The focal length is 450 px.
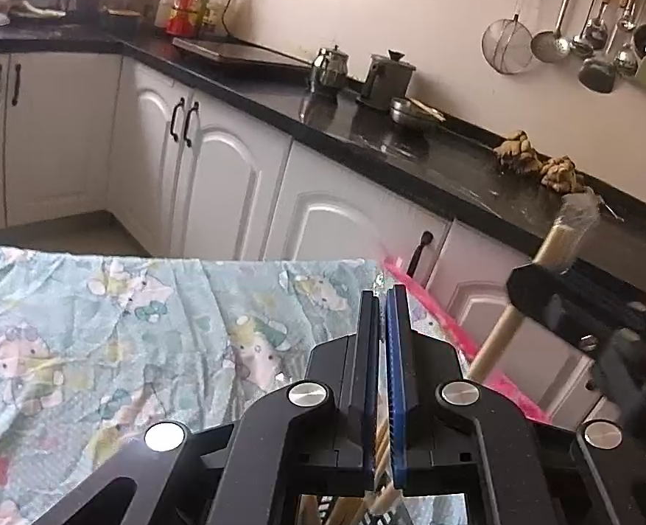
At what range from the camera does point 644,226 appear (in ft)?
3.051

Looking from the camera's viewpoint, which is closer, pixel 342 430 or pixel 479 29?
pixel 342 430

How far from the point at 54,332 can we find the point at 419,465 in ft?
1.683

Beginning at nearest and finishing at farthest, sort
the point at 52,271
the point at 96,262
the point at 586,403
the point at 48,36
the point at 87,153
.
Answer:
the point at 52,271, the point at 96,262, the point at 586,403, the point at 48,36, the point at 87,153

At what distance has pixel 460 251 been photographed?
2.518ft

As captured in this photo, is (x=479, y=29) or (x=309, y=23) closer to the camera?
(x=479, y=29)

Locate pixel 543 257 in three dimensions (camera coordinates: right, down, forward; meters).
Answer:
(0.082, 0.000, 0.156)

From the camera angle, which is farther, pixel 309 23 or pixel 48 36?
pixel 309 23

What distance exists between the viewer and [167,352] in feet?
1.638

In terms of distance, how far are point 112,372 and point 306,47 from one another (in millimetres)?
1405

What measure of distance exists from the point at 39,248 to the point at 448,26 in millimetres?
1513

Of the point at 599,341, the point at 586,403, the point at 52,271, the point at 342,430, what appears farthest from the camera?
the point at 586,403

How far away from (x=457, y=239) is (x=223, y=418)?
50.6 cm

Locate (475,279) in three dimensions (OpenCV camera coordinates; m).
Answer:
(0.264, 0.033, 0.763)

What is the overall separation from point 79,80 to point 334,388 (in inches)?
59.73

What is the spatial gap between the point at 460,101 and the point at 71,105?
1.242 metres

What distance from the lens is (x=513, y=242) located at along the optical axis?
0.689 metres

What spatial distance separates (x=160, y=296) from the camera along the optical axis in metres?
0.579

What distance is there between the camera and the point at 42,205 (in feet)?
4.511

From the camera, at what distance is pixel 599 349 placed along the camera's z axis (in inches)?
4.75

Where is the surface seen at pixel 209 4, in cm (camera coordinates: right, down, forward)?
(-49.6, -103.3, 161.0)

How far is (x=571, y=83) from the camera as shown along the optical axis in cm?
102.0

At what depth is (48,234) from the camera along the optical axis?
4.584 ft
